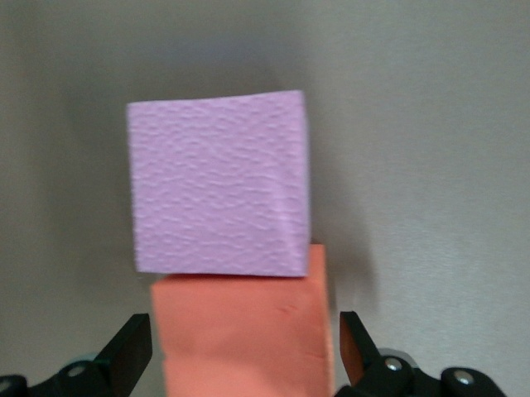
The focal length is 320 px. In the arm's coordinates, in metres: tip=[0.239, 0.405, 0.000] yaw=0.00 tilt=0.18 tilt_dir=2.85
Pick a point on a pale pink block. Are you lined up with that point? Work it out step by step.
Pale pink block: at (217, 183)
Going straight down, the gripper lands at: (245, 316)
Error right in the image ≈ 0.004 m
Error up in the image ≈ 0.069 m
Image right, in the arm's axes = (cos(yaw), sin(yaw)) = (cos(0.00), sin(0.00)) = (1.000, 0.000)
Image up, in the arm's axes = (-sin(yaw), cos(yaw)) = (0.000, 1.000)
Move = error right × image right + error up × image up = 0.004 × (1.000, 0.000) + 0.069 × (0.000, 1.000) = (0.004, 0.069) m
Target = tip + move = (0.239, 0.405) + (0.004, 0.069) = (0.243, 0.474) m
Distance to move = √(0.004² + 0.069²) = 0.069 m
Lined up (within 0.02 m)? 0.069 ≥ 0.02, so no
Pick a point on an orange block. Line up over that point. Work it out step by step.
Orange block: at (241, 339)
Going straight down, the gripper lands at: (245, 316)
Error right in the image ≈ 0.009 m
Error up in the image ≈ 0.012 m (measured parallel to the ground, though from here the point appears below the landing spot)
Image right, in the arm's axes = (cos(yaw), sin(yaw)) = (cos(0.00), sin(0.00)) = (1.000, 0.000)
Image up, in the arm's axes = (-sin(yaw), cos(yaw)) = (0.000, 1.000)
Move = error right × image right + error up × image up = 0.009 × (1.000, 0.000) + 0.012 × (0.000, 1.000) = (0.009, 0.012) m
Target = tip + move = (0.239, 0.405) + (0.009, 0.012) = (0.248, 0.417) m
Distance to move = √(0.009² + 0.012²) = 0.015 m
Lined up before the move (within 0.02 m)? 0.015 < 0.02, so yes
